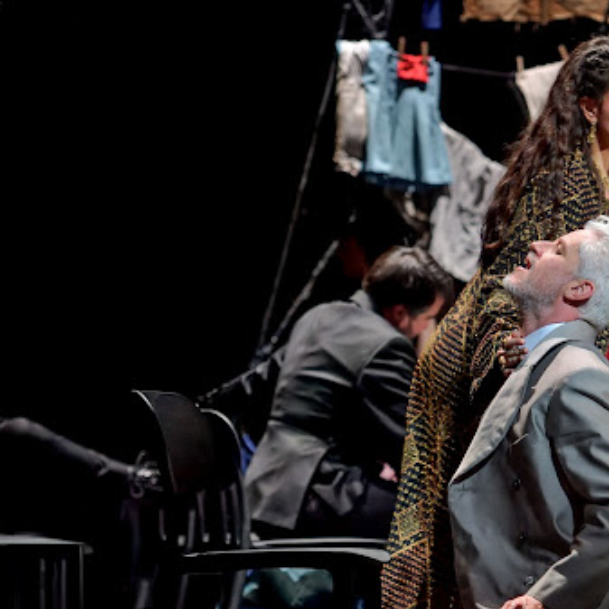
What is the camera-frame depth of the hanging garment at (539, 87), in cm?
1334.4
